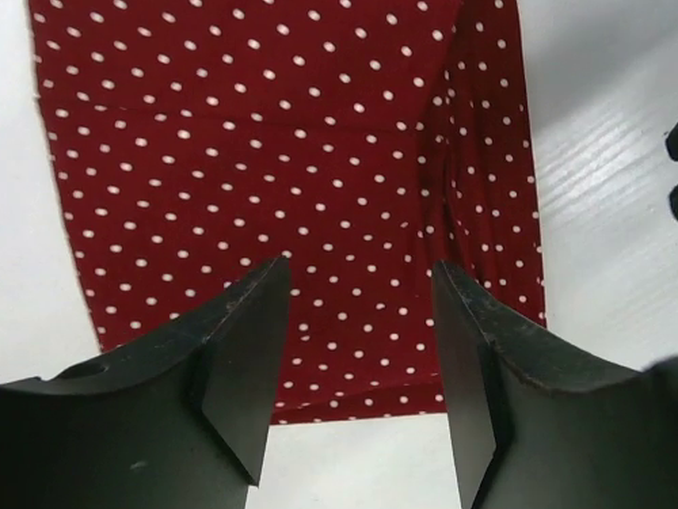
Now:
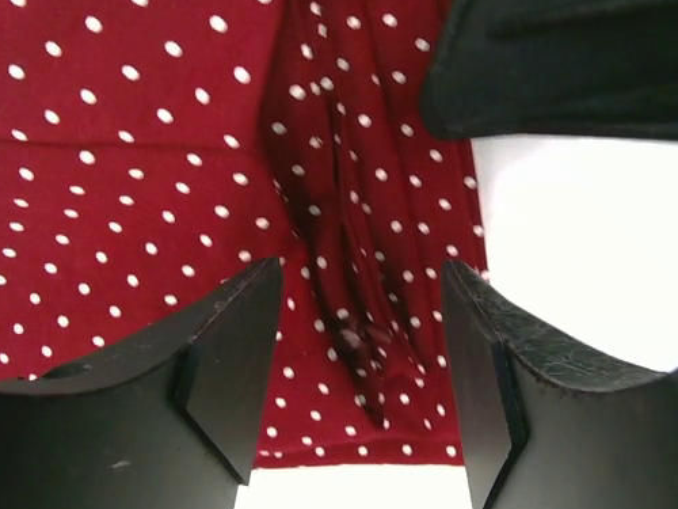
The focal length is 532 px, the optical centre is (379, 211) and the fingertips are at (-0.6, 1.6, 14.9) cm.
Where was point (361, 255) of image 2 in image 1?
[458, 226]
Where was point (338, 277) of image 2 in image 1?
[440, 241]
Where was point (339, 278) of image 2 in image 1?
[441, 242]
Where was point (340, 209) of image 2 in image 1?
[444, 191]
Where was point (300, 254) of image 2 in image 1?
[418, 220]
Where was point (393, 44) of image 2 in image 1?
[484, 82]
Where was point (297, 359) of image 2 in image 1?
[411, 300]
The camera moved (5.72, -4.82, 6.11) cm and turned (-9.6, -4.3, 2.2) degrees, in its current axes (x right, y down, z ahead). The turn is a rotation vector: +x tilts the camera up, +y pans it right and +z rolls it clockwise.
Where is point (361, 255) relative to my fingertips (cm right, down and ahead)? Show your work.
Match in image 1: (458, 226)
Lens distortion: small
Corrected for the turn = (458, 226) rotated by (9.6, 4.3, -2.2) degrees = (499, 132)
Parallax in x = 499 − 361 = 138 px
Pixels from centre = 499 − 379 = 120 px
Depth = (focal length × move right − pixels from centre × move ahead) / parallax = (532 × 5.72 − 120 × 6.11) / 138 = (3043.04 − 733.2) / 138 = 2309.84 / 138 = 16.7 cm
Right of the camera = (x − centre x) × depth / focal length = (361 − 379) × 16.7 / 532 = -0.6 cm
Down from the camera = (y − centre y) × depth / focal length = (255 − 211) × 16.7 / 532 = 1.4 cm
Offset = (right, down, depth) − fingertips = (-0.6, 1.4, 16.7) − (-0.6, 1.6, 14.9) = (0.0, -0.2, 1.8) cm
If I closed now, would that point be between the fingertips? maybe
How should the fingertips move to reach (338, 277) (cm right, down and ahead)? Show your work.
Match in image 1: (440, 241)
Lens distortion: small
Corrected for the turn = (440, 241) rotated by (9.6, 4.3, -2.2) degrees = (481, 148)
Parallax in x = 481 − 338 = 143 px
Pixels from centre = 481 − 379 = 102 px
Depth = (focal length × move right − pixels from centre × move ahead) / parallax = (532 × 5.72 − 102 × 6.11) / 143 = (3043.04 − 623.22) / 143 = 2419.82 / 143 = 16.9 cm
Right of the camera = (x − centre x) × depth / focal length = (338 − 379) × 16.9 / 532 = -1.3 cm
Down from the camera = (y − centre y) × depth / focal length = (277 − 211) × 16.9 / 532 = 2.1 cm
Offset = (right, down, depth) − fingertips = (-1.3, 2.1, 16.9) − (-0.6, 1.6, 14.9) = (-0.7, 0.5, 2.0) cm
If I closed now, would that point be between the fingertips? no
